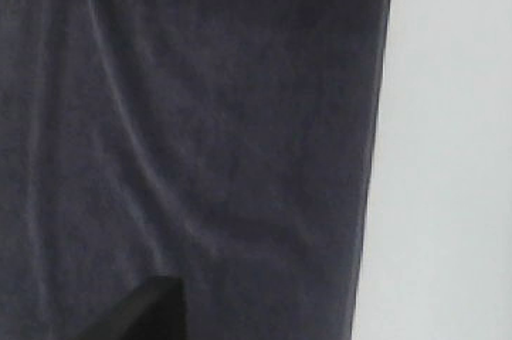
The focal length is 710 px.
Determine how far the end effector tips are from the towel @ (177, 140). In cm, please. Round it. -> 40 cm
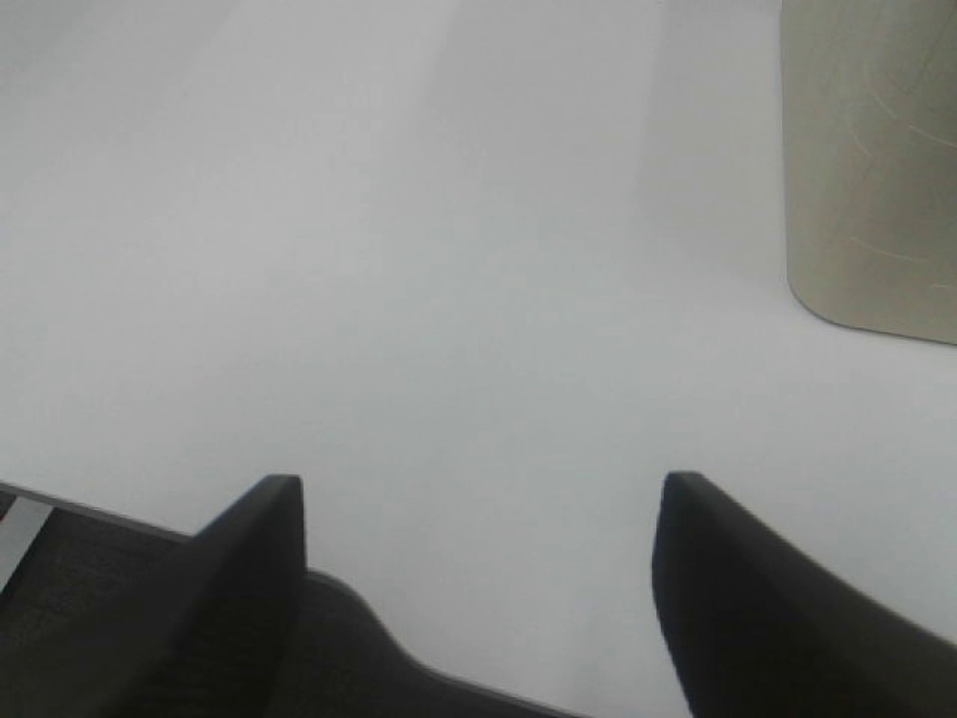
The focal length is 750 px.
Determine how far the end effector tips are from the beige smooth-sided bin @ (869, 166). In cm, please. Round it. -> 26 cm
